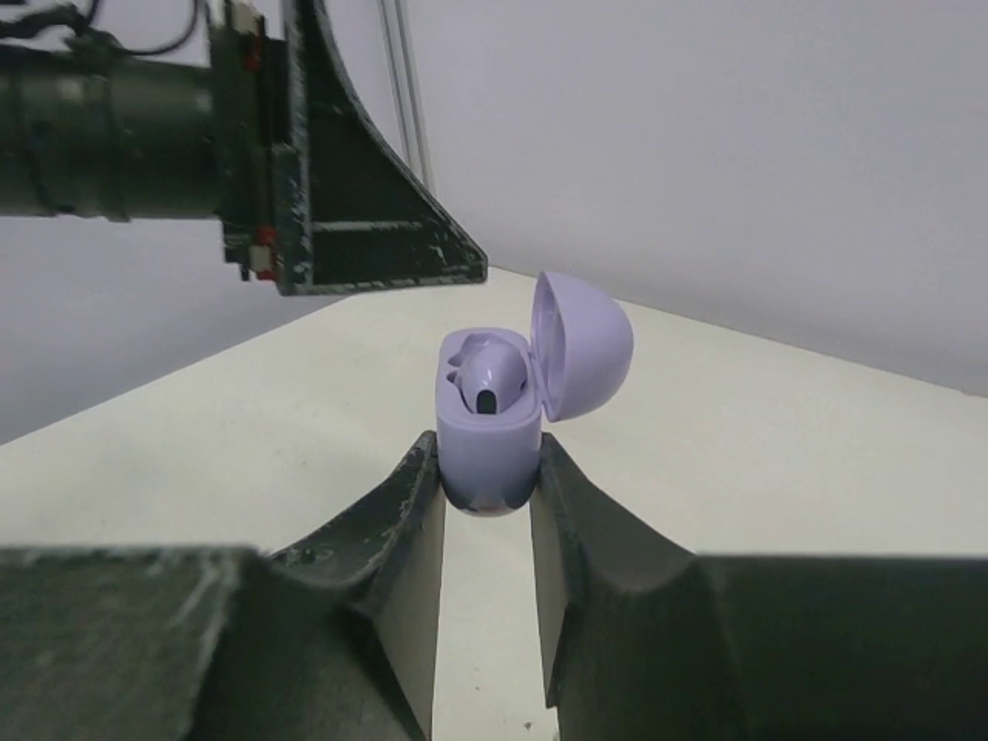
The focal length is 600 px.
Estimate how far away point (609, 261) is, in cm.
77.1
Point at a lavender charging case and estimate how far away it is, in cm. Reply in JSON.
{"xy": [496, 378], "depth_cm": 11.0}
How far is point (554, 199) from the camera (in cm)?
79.0
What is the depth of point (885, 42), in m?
0.478
